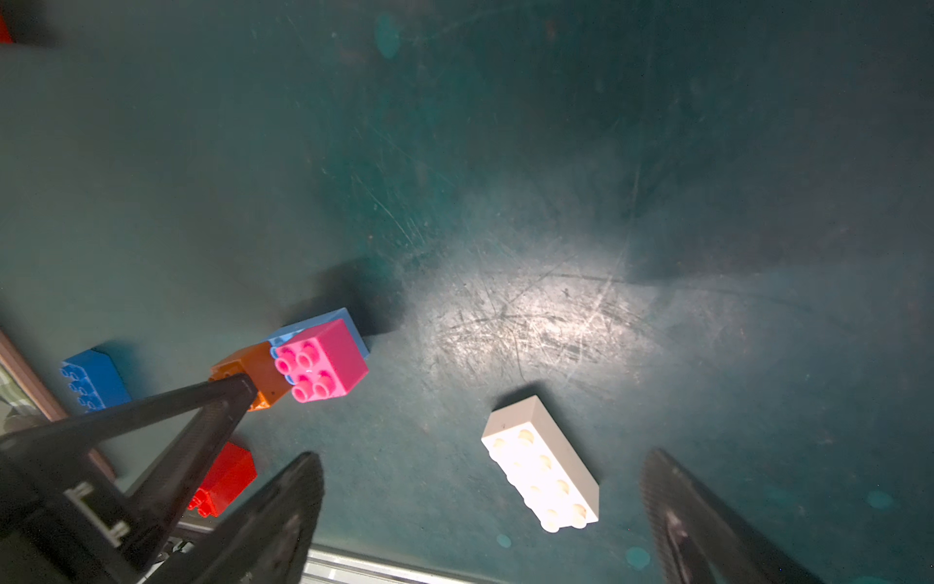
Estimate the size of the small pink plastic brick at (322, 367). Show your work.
True size ≈ 3.6 cm
Edge pixels: (303, 331), (337, 396)
Size in the image = √((337 − 303)² + (396 − 331)²) = 73 px
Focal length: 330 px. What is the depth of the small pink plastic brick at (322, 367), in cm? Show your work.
Depth = focal length × true size / size in the image = 330 × 3.6 / 73 = 16.3 cm
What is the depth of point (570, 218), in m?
0.14
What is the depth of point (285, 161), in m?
0.17
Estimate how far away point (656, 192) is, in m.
0.12
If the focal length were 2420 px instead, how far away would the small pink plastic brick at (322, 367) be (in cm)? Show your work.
Depth = focal length × true size / size in the image = 2420 × 3.6 / 73 = 119.3 cm
